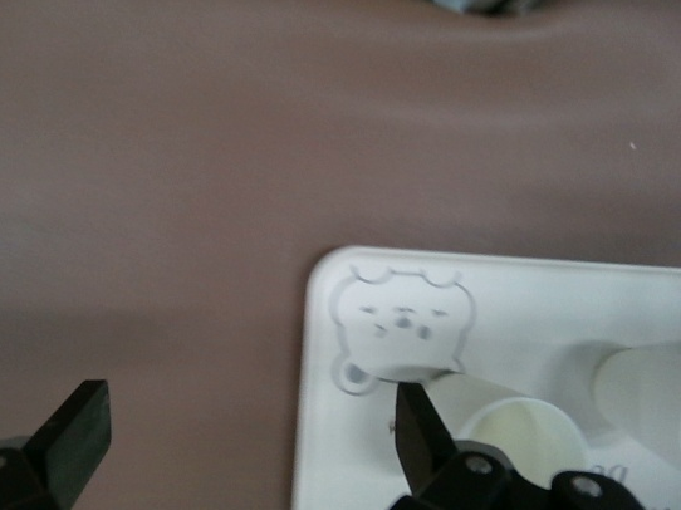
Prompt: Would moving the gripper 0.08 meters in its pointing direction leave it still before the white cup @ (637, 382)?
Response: yes

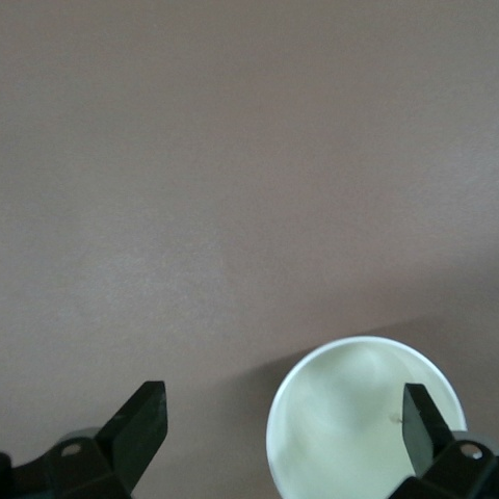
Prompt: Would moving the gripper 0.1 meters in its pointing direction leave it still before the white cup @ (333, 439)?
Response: no

